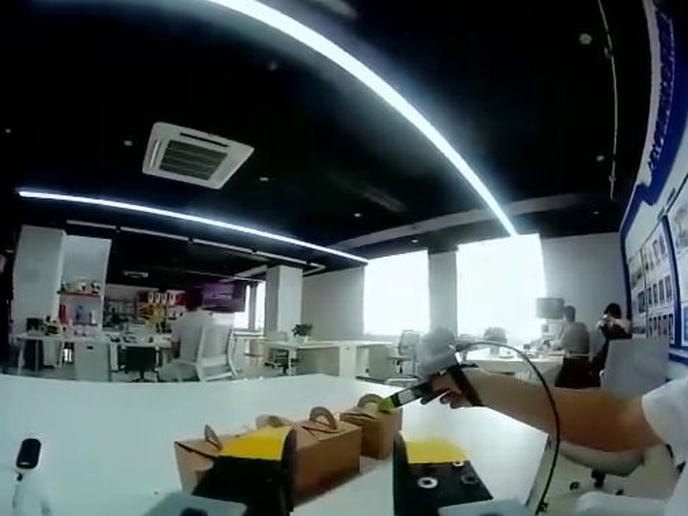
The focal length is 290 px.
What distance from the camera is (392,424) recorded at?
480 millimetres

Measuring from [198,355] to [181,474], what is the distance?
2280 mm

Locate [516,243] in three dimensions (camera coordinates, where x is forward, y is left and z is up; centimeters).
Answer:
(415.8, -286.2, 33.6)

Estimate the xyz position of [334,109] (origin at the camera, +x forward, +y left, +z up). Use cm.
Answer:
(223.9, 7.4, 129.6)

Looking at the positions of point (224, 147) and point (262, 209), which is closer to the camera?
point (224, 147)

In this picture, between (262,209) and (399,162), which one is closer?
(399,162)

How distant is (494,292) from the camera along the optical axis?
4.214m

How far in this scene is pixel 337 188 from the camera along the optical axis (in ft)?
11.868

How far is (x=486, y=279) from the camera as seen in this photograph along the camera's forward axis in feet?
14.326

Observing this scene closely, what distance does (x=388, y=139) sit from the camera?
2.660 meters

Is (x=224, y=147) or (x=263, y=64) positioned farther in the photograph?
(x=224, y=147)

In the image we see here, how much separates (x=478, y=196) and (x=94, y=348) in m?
5.058

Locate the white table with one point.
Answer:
[99,428]

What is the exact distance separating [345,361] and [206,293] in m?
2.261

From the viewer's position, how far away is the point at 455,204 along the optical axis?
13.024 feet

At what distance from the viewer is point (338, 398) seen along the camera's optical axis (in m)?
0.918

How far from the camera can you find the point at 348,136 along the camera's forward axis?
8.590 feet

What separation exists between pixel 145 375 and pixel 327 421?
12.289ft
